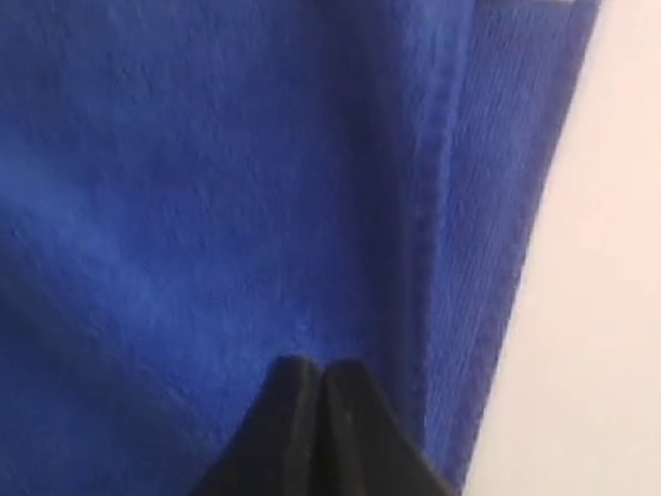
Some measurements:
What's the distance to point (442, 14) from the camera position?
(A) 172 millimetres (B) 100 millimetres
A
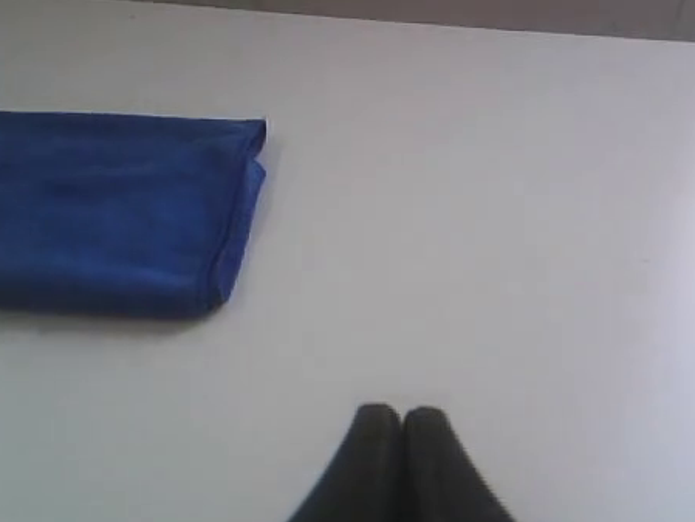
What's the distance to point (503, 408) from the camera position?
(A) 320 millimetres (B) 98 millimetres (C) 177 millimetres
A
